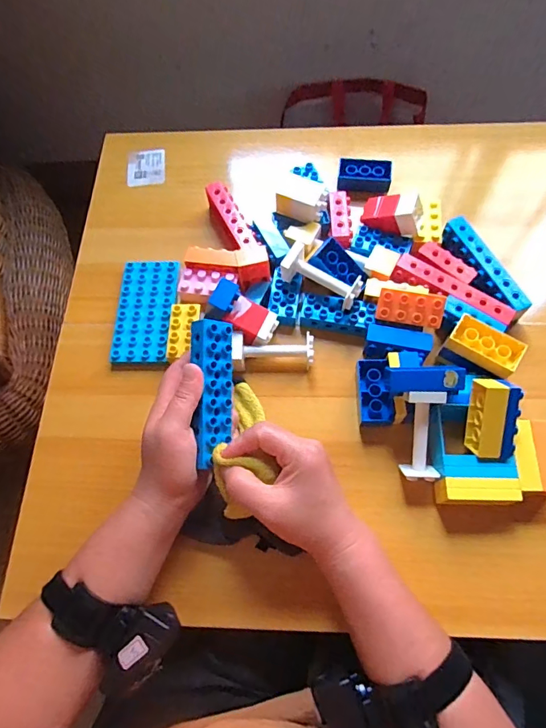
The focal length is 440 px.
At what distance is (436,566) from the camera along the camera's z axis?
38.3cm

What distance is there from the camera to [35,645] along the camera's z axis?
1.042ft

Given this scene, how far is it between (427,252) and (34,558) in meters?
0.502

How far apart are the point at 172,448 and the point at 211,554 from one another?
11.3cm

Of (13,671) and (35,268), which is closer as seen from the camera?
(13,671)

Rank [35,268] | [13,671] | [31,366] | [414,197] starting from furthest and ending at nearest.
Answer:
[35,268] > [31,366] > [414,197] > [13,671]

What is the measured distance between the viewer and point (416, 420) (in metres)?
0.403

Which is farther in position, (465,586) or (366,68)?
(366,68)

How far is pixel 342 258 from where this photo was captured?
478mm

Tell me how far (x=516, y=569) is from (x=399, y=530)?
0.106 m

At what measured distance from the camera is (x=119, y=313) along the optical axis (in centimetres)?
49.6

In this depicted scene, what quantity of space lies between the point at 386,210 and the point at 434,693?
45.2 centimetres

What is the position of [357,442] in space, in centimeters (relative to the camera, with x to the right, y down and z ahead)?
(8.4, 7.9, 43.7)

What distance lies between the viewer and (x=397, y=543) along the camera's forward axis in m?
0.389

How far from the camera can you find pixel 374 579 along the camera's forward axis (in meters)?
0.333

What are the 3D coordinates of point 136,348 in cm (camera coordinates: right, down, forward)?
(-14.7, -1.7, 47.8)

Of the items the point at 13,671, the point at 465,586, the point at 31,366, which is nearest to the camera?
the point at 13,671

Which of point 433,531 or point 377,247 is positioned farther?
point 377,247

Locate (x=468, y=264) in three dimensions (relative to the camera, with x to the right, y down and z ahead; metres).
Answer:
(0.211, -0.106, 0.482)

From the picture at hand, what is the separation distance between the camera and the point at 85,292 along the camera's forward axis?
20.77 inches

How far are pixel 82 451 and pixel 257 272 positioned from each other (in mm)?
256

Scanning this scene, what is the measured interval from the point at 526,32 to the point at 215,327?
99.5cm

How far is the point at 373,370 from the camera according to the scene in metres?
0.442
